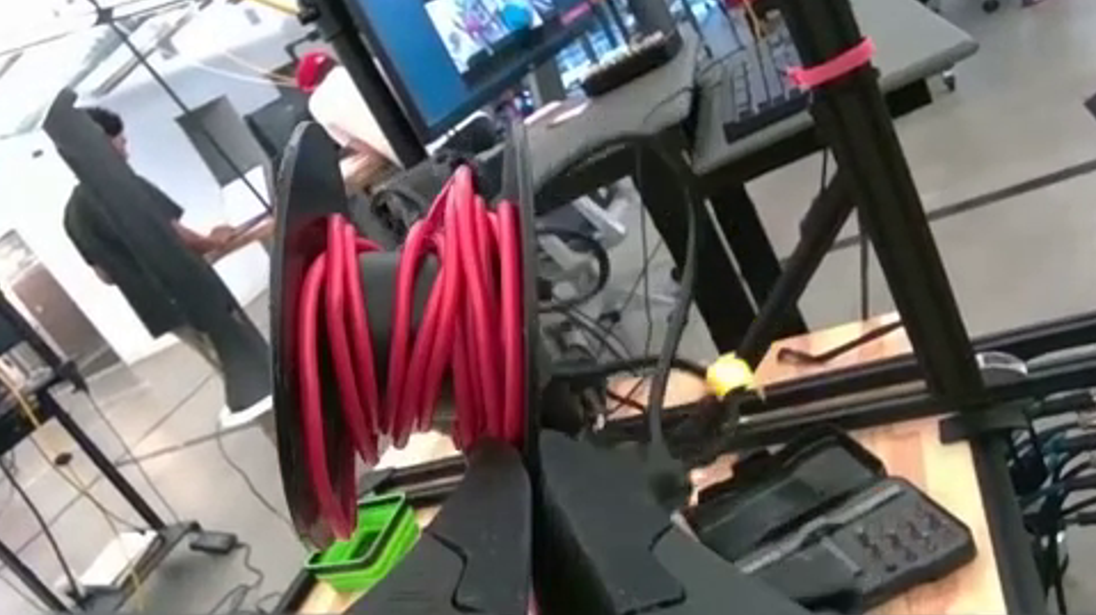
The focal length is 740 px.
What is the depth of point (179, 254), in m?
2.155
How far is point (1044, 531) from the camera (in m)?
0.651
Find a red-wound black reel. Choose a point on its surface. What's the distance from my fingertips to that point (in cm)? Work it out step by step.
Where the fingertips would meet: pixel (535, 468), depth ≈ 11.0 cm
Red-wound black reel: pixel (380, 378), depth ≈ 11.3 cm
Forward = object depth - fingertip depth = 11.3 - 11.0 = 0.3 cm
Right of the fingertips ≈ -2.3 cm
Down from the fingertips ≈ -1.3 cm
Distance = √(forward² + right² + down²) = √(0.3² + (-2.3)² + (-1.3)²) = 2.7 cm
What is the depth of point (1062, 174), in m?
2.245
